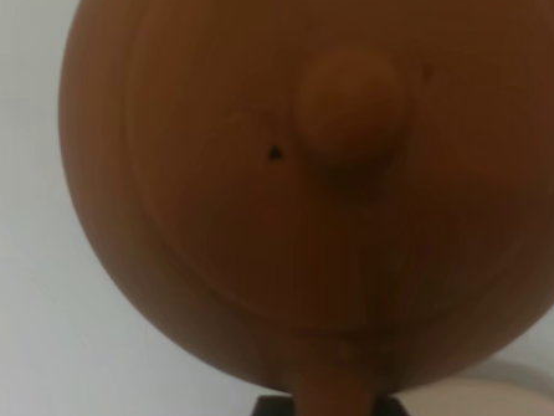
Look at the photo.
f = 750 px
So how far away from us is point [458, 412] in this picture?
26.1 centimeters or so.
Let me know whether point [181, 361] is farther from the camera than 10 centimeters. True or false?
true
Give me the depth of point [18, 365].
Around 33.9 centimeters.
What's the camera's distance to point [164, 352]?
About 31.5 centimeters.
Depth to point [27, 224], please.
I'd say 30.8 centimeters.
